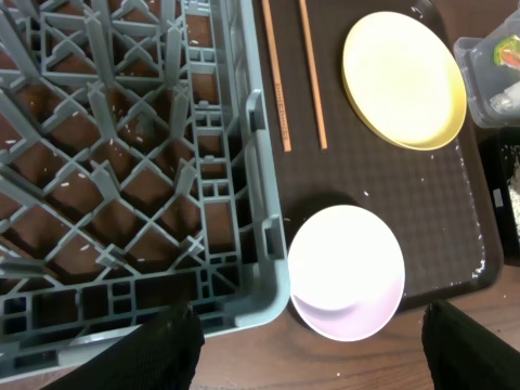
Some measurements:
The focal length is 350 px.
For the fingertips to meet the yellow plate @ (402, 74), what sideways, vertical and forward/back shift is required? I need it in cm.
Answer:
right by 12.0, up by 1.4, forward by 39.7
